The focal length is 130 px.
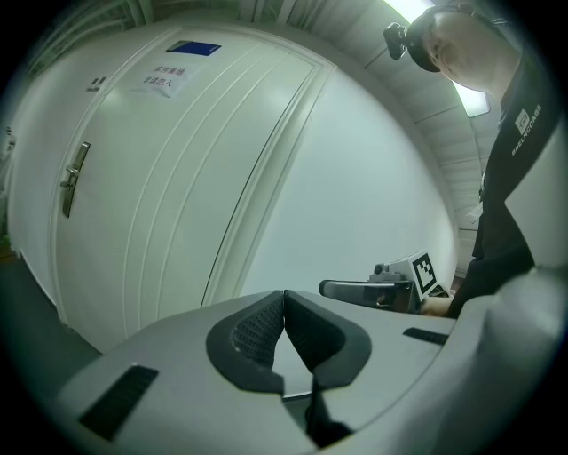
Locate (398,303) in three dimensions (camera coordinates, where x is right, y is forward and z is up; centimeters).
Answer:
(17.0, 14.6, -11.5)

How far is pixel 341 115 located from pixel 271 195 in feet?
1.899

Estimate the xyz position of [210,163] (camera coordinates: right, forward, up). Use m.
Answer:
(-0.249, 0.395, 0.210)

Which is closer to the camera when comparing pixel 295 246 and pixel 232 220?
pixel 232 220

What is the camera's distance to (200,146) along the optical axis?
38.0 centimetres

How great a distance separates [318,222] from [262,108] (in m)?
0.517

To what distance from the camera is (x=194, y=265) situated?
391 mm

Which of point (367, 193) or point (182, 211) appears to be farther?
point (367, 193)

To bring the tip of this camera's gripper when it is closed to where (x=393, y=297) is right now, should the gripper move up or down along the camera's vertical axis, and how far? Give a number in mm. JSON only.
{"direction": "down", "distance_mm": 51}

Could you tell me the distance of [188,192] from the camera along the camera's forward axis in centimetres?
37.8

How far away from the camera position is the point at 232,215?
0.423 metres

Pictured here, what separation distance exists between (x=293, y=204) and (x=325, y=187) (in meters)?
0.158

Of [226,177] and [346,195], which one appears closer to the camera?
[226,177]

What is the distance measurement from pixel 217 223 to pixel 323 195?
401 mm

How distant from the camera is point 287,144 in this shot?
46.7 centimetres

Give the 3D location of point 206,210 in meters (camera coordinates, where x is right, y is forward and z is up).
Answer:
(-0.254, 0.398, 0.052)

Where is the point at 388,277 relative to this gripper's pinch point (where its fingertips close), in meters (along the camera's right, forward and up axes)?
(0.165, 0.073, -0.033)

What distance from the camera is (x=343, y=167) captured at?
541 millimetres

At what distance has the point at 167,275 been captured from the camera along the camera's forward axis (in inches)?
14.17

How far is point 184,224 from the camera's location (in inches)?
14.86

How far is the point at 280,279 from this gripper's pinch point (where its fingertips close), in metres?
0.389

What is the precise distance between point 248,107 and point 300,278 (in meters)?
0.706

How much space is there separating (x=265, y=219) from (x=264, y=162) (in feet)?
0.666

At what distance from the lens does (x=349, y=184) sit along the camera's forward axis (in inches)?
21.59

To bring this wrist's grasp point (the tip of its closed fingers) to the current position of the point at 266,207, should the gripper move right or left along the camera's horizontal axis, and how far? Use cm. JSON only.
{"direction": "left", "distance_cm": 6.9}
